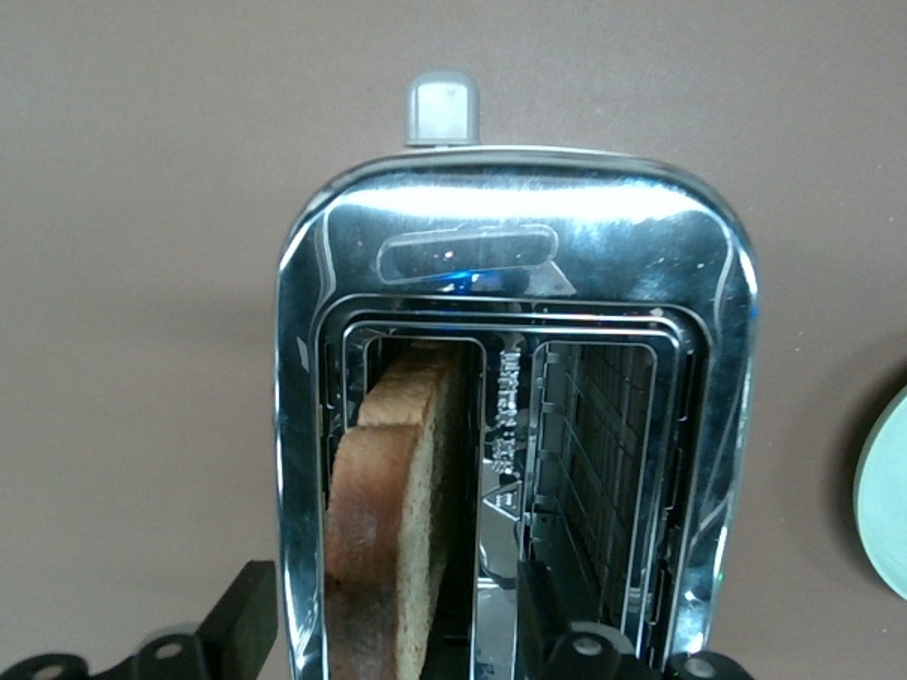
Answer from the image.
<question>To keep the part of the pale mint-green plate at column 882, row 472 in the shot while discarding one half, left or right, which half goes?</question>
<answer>left</answer>
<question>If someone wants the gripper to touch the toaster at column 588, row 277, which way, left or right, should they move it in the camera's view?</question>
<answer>right</answer>
